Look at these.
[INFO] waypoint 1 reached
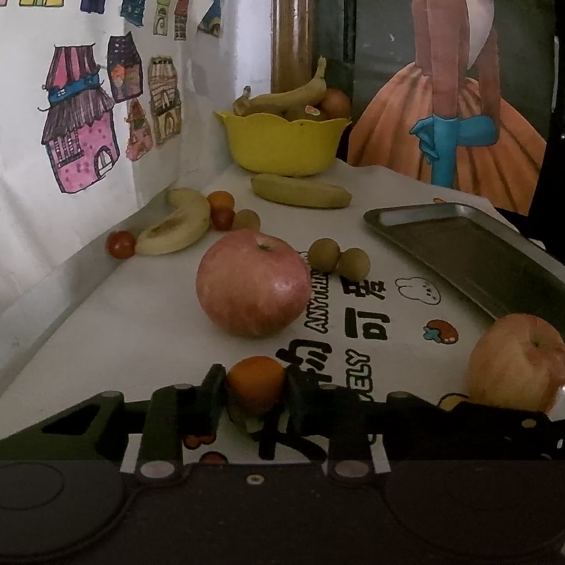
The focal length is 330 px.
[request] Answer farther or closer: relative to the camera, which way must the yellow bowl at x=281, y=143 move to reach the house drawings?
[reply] closer
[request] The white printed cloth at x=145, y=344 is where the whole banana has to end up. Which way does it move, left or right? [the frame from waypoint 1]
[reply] left
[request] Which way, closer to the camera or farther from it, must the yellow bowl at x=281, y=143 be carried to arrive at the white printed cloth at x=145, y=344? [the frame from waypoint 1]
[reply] closer
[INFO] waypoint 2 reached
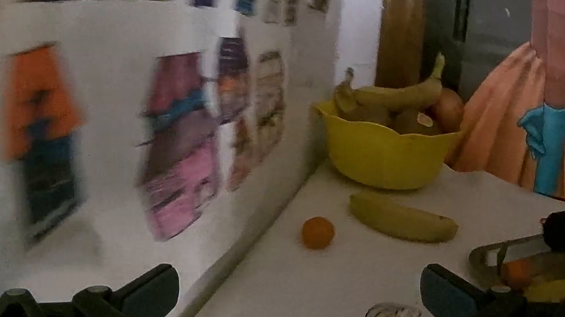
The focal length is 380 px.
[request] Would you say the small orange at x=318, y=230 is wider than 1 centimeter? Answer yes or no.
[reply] yes
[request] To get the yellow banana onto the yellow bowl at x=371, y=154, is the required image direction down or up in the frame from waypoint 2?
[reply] up
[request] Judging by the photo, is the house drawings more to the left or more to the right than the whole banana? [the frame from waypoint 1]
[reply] left
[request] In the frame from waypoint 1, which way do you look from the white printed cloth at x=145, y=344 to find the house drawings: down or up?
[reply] up
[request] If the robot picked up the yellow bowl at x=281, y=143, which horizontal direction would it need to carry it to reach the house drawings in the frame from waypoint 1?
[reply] left
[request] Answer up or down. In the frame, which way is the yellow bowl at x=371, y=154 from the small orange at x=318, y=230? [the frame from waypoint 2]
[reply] up
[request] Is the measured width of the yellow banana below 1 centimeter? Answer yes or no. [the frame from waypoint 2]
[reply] no
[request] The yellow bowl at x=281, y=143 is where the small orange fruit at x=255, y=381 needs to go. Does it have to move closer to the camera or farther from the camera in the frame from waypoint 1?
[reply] farther
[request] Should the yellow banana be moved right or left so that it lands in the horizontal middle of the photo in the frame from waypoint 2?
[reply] left
